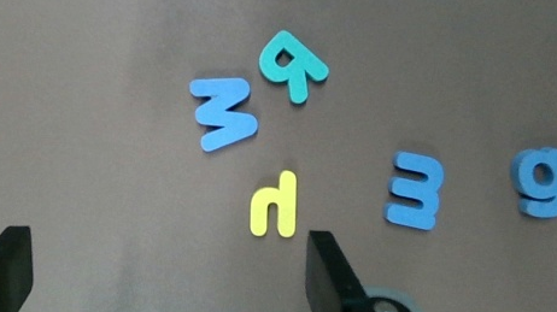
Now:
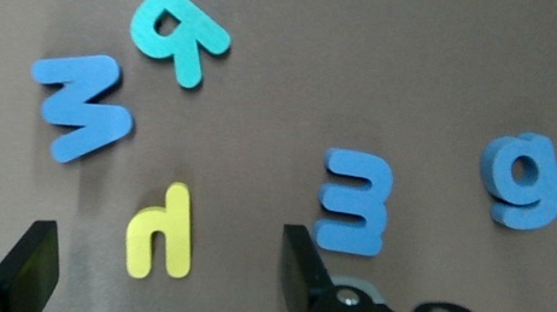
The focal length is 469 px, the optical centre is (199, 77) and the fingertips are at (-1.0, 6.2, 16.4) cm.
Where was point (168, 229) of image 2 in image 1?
[279, 202]
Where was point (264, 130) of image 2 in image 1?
[350, 136]
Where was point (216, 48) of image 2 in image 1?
[318, 77]
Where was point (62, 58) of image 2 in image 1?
[210, 79]
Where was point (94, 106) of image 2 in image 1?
[231, 113]
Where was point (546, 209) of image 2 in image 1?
out of view
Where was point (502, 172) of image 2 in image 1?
[526, 175]
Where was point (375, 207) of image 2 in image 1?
[430, 195]
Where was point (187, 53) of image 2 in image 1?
[298, 79]
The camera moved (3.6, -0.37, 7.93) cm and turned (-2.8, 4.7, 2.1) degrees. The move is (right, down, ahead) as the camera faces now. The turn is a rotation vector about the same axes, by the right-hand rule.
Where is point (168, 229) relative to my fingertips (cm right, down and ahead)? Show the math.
Match in image 1: (279, 202)
Lens distortion: small
With the camera's turn undone = (279, 202) rotated by (2.8, -4.7, -2.1) degrees = (243, 174)
Disparity in x = 243 - 168 = 75 px
Pixels from centre = 243 - 199 = 44 px
Depth = (focal length * move right - pixels from centre * move ahead) / disparity = (469 * 3.6 - 44 * 7.93) / 75 = (1688.4 - 348.92) / 75 = 1339.48 / 75 = 17.9 cm
Right of the camera = (x - centre x) * depth / focal length = (168 - 199) * 17.9 / 469 = -1.2 cm
Down from the camera = (y - centre y) * depth / focal length = (229 - 77) * 17.9 / 469 = 5.8 cm
From the fingertips = (right, down, depth) - fingertips = (-1.2, 5.8, 17.9) - (-1.0, 6.2, 16.4) = (-0.2, -0.4, 1.5) cm
Between the fingers? no
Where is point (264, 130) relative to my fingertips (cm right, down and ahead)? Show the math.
Match in image 1: (350, 136)
Lens distortion: small
With the camera's turn undone = (350, 136) rotated by (2.8, -4.7, -2.1) degrees = (310, 107)
Disparity in x = 310 - 264 = 46 px
Pixels from centre = 310 - 199 = 111 px
Depth = (focal length * move right - pixels from centre * move ahead) / disparity = (469 * 3.6 - 111 * 7.93) / 46 = (1688.4 - 880.23) / 46 = 808.17 / 46 = 17.6 cm
Right of the camera = (x - centre x) * depth / focal length = (264 - 199) * 17.6 / 469 = 2.4 cm
Down from the camera = (y - centre y) * depth / focal length = (130 - 77) * 17.6 / 469 = 2.0 cm
From the fingertips = (right, down, depth) - fingertips = (2.4, 2.0, 17.6) - (-1.0, 6.2, 16.4) = (3.4, -4.2, 1.2) cm
Between the fingers? no
